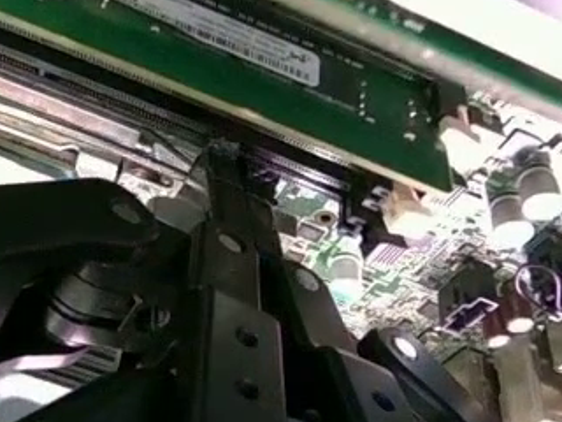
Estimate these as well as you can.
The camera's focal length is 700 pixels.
Input: Is the spot at pixel (x=376, y=347) less than 200 millimetres away from where the picture was taken?
A: No B: Yes
Output: B
Input: Is the spot at pixel (x=74, y=11) less than 40 millimetres away from where the picture was taken?
A: No B: Yes
Output: A
Input: Is the spot at pixel (x=515, y=250) less than 430 millimetres away from where the picture was taken?
A: No B: Yes
Output: B
Input: Is the spot at pixel (x=452, y=327) less than 110 millimetres away from where the picture was taken?
A: No B: Yes
Output: A
